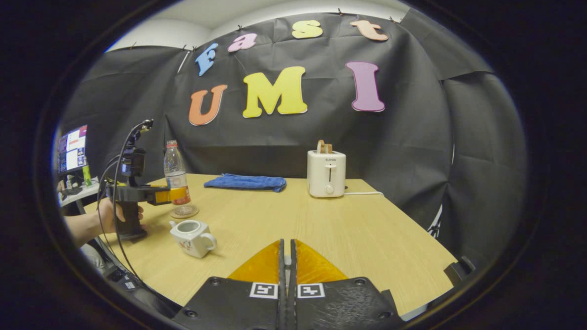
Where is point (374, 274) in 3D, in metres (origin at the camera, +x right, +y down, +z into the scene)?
(0.122, 0.179, 0.154)

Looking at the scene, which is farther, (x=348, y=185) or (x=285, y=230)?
(x=348, y=185)

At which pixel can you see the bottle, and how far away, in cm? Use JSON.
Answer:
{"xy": [175, 175], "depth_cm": 32.9}

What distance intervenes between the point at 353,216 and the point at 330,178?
17.0 cm

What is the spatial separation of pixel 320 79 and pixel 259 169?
1.962 ft

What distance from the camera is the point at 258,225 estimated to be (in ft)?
1.095

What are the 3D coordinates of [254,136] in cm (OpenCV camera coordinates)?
(-20.1, -16.8, 78.0)

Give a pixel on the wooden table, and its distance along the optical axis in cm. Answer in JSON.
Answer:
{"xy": [318, 227], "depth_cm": 32.3}

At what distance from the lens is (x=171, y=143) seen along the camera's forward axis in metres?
0.323

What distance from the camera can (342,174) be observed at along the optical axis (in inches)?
19.46

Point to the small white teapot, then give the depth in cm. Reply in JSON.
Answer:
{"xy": [192, 237], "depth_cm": 17.9}

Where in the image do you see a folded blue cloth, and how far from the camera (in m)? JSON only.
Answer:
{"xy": [246, 182], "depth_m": 0.627}

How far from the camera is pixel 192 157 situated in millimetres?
889

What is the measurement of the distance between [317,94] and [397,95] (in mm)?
380

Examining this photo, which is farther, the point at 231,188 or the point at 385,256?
the point at 231,188

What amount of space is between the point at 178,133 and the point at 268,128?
0.699 m

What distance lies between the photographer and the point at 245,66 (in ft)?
2.487

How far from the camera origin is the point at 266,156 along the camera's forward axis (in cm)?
77.7

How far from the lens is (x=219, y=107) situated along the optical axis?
0.821 m

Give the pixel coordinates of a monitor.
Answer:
[72, 149]

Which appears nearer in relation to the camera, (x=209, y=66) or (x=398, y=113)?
(x=398, y=113)

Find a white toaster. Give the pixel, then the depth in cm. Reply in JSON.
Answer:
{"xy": [326, 173], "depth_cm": 49.3}

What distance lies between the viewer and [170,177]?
0.322 metres
